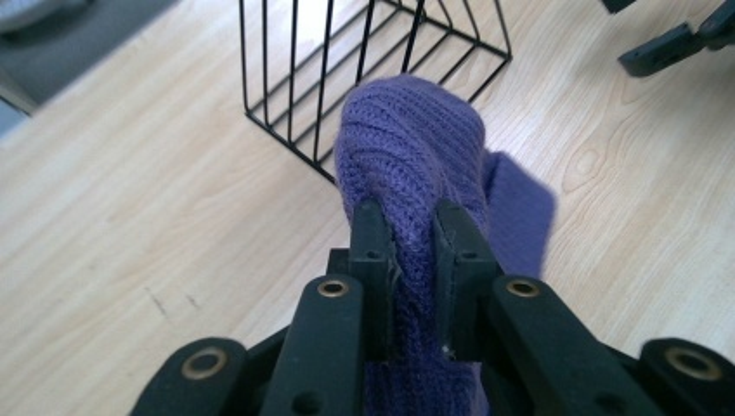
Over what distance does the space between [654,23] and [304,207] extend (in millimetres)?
346

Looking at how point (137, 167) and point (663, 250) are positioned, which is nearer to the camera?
point (663, 250)

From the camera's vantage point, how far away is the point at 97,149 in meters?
0.360

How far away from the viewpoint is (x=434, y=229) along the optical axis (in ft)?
0.309

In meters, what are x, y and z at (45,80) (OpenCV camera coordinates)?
(-1.157, -0.459, 1.341)

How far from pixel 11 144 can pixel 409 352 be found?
483 millimetres

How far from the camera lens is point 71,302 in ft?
0.975

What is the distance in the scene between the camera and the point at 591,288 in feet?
0.819

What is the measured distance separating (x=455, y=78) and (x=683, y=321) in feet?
0.803

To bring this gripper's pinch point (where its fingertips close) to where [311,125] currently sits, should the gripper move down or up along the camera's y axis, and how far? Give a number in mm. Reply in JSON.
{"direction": "up", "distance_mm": 80}

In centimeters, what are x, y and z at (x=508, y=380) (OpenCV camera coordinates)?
(2.5, 3.0, 6.6)

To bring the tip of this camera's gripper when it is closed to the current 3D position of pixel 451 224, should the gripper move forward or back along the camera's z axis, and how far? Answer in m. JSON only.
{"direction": "back", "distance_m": 0.023}

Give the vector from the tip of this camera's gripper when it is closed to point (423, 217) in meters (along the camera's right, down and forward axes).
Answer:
(0.005, -0.005, -0.017)

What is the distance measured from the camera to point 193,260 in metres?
0.298

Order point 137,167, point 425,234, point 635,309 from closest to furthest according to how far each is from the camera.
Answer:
point 425,234 → point 635,309 → point 137,167

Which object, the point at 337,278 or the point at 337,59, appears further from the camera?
the point at 337,59

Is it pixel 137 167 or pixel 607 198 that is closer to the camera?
pixel 607 198

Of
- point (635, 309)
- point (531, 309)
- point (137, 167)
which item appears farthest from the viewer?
point (137, 167)

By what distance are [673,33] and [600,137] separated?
0.262 feet

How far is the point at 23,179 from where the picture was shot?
358mm

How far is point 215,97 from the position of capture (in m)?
0.367

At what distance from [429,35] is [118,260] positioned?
34.1 cm

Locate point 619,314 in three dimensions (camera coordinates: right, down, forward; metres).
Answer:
(0.162, 0.069, 0.241)

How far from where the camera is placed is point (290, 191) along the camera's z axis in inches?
12.25

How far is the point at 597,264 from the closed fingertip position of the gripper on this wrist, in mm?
207

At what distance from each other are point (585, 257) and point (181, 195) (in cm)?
32.2

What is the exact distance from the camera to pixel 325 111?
0.337 m
